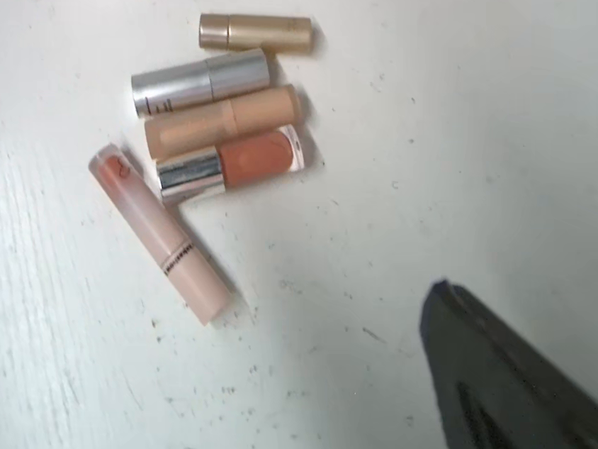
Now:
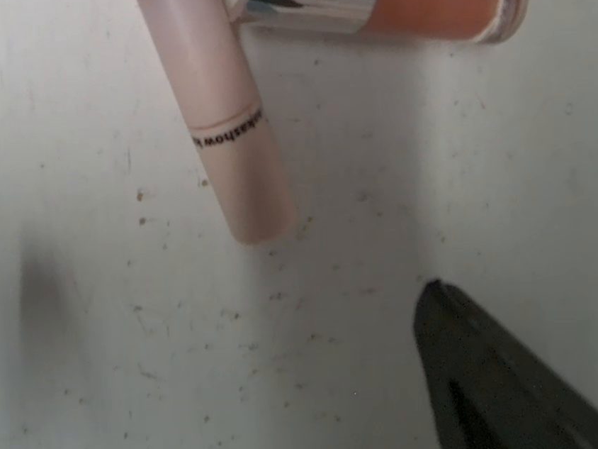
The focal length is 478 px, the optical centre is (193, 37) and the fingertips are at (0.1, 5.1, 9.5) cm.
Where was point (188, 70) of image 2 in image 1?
[148, 236]
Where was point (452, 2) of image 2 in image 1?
[265, 155]
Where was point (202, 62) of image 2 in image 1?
[155, 230]
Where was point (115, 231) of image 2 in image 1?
[146, 350]
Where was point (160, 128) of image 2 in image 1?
[153, 279]
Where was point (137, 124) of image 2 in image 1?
[142, 281]
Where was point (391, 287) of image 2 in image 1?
[330, 341]
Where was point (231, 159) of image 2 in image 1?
[180, 274]
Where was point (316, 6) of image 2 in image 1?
[197, 183]
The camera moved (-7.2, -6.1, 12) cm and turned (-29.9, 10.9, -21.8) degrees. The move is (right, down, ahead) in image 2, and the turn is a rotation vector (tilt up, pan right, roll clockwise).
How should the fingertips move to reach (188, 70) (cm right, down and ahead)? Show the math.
In image 1: (148, 236)
Lens distortion: small
With the camera's turn undone = (148, 236) rotated by (29.9, -10.9, 21.8) degrees = (36, -64)
Disparity in x = 36 - 188 = -152 px
Pixels from centre = 36 - 193 = -157 px
Depth = (focal length × move right - pixels from centre × move ahead) / disparity = (478 × (-7.2) - (-157) × 12) / (-152) = (-3441.6 - (-1884)) / (-152) = -1557.6 / (-152) = 10.2 cm
Right of the camera = (x - centre x) × depth / focal length = (188 - 193) × 10.2 / 478 = -0.1 cm
Down from the camera = (y - centre y) × depth / focal length = (70 - 37) × 10.2 / 478 = 0.7 cm
From the fingertips = (right, down, depth) - fingertips = (-0.1, 0.7, 10.2) - (0.1, 5.1, 9.5) = (-0.2, -4.4, 0.7) cm
Between the fingers? no
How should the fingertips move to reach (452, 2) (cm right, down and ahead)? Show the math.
In image 1: (265, 155)
Lens distortion: small
With the camera's turn undone = (265, 155) rotated by (29.9, -10.9, 21.8) degrees = (173, -94)
Disparity in x = 173 - 452 = -279 px
Pixels from centre = 173 - 193 = -20 px
Depth = (focal length × move right - pixels from centre × move ahead) / disparity = (478 × (-7.2) - (-20) × 12) / (-279) = (-3441.6 - (-240)) / (-279) = -3201.6 / (-279) = 11.5 cm
Right of the camera = (x - centre x) × depth / focal length = (452 - 193) × 11.5 / 478 = 6.2 cm
Down from the camera = (y - centre y) × depth / focal length = (2 - 37) × 11.5 / 478 = -0.8 cm
From the fingertips = (right, down, depth) - fingertips = (6.2, -0.8, 11.5) - (0.1, 5.1, 9.5) = (6.1, -5.9, 2.0) cm
Between the fingers? no
